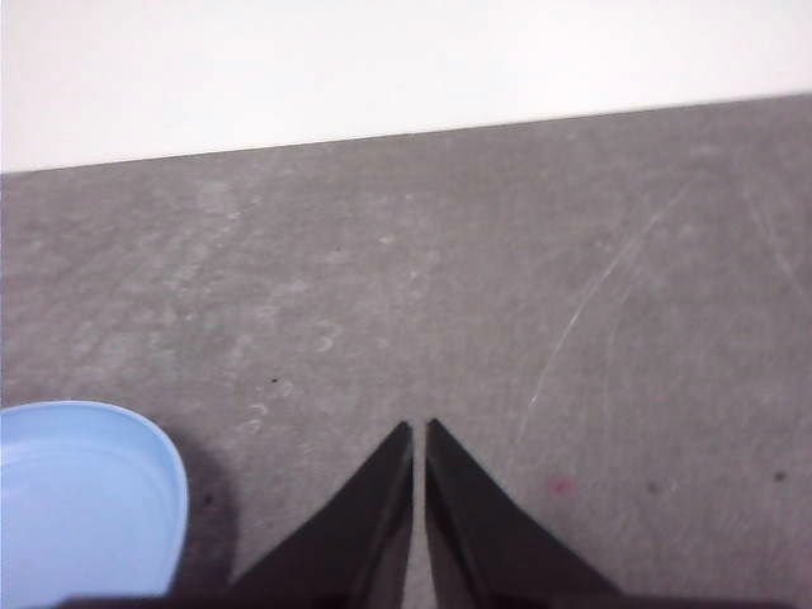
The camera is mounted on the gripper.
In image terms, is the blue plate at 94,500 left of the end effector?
yes
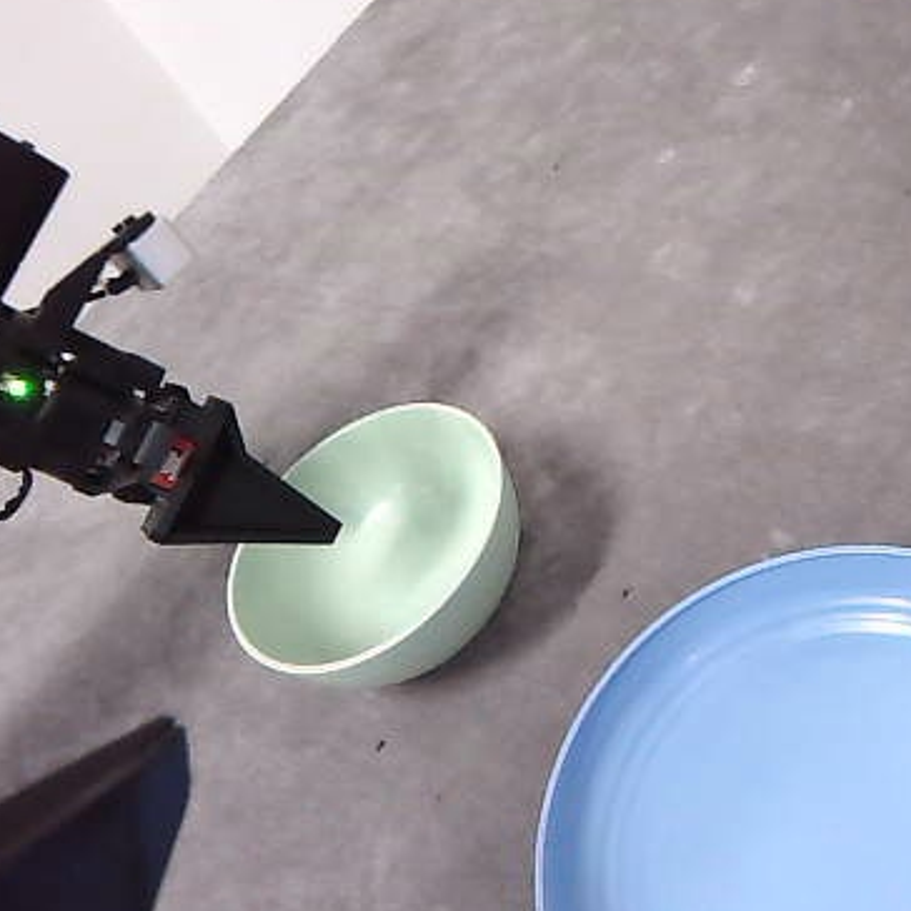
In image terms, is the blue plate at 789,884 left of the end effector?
no
